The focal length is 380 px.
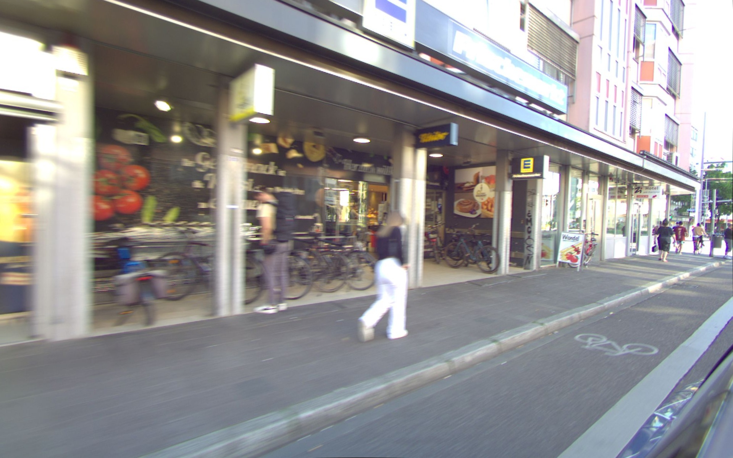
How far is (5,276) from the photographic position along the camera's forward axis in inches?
175

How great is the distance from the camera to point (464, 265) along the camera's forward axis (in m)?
10.5

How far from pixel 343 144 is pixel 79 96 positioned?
6196mm

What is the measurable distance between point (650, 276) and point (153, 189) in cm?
1204

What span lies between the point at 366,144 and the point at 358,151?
32 cm

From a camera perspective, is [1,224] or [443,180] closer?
[1,224]

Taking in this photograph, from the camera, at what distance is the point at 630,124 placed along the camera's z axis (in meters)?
15.5

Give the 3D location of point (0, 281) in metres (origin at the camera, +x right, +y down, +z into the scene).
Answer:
(-4.21, 0.64, 4.42)

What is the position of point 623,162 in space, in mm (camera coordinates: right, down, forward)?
(8120, -1854, 11767)

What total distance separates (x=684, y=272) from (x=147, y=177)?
14.0 m

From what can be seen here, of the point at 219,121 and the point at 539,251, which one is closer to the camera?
the point at 219,121

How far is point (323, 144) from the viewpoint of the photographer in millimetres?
9321

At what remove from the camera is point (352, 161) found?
9905 mm

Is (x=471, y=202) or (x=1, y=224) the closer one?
(x=1, y=224)

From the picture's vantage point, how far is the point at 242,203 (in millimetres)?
5015

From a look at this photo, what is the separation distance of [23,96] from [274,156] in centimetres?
520

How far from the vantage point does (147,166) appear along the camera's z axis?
692 cm

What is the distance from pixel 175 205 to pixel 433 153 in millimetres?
6252

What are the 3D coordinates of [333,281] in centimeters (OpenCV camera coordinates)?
(-54, 106, 734)

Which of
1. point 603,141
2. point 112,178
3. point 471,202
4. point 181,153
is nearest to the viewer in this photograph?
point 112,178

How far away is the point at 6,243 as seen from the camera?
4445mm

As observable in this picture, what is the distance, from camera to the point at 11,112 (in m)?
3.48

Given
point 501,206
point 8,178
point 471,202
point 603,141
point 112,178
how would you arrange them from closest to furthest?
point 8,178, point 112,178, point 501,206, point 603,141, point 471,202
